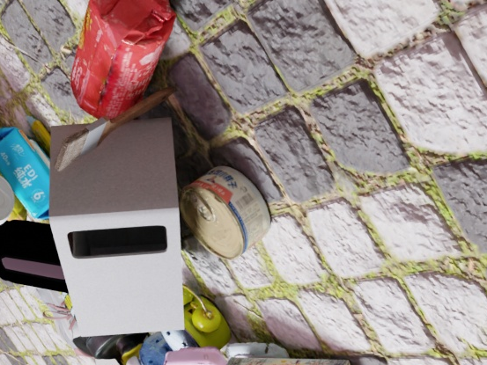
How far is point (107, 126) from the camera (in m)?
0.727
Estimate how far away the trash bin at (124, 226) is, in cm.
83.3
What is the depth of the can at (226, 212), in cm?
78.4
